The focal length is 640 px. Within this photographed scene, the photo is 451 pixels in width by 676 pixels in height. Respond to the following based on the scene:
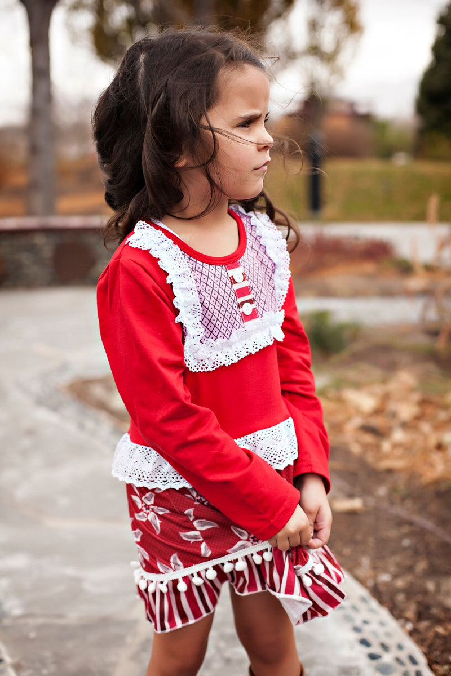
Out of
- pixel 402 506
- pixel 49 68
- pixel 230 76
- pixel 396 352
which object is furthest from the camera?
pixel 49 68

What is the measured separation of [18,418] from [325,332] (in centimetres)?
192

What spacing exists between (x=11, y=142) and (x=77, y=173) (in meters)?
2.17

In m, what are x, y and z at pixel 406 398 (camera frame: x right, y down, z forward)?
(0.93, 0.31, 3.25)

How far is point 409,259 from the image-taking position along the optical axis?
8008mm

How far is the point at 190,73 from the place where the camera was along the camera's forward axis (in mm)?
1052

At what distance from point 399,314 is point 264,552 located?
178 inches

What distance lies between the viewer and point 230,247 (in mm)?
1200

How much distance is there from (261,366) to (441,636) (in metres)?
1.07

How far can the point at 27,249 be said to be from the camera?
697 cm

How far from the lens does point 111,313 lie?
1.08 meters

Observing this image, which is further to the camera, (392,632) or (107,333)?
(392,632)

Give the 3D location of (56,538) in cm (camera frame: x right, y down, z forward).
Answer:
(-59, 71, 224)

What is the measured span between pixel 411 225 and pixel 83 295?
841cm

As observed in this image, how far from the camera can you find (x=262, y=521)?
1050 millimetres

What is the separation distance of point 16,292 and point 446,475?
5347 millimetres

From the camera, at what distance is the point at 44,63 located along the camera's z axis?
361 inches

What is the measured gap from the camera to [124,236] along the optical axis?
4.04 feet

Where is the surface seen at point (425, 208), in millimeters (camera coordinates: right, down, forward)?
(4680, -3043, 14875)

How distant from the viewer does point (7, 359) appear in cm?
427

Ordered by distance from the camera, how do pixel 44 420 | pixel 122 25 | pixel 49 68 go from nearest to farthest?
pixel 44 420 < pixel 49 68 < pixel 122 25

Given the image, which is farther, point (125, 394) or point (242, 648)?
point (242, 648)

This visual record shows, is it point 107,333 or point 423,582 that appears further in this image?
point 423,582
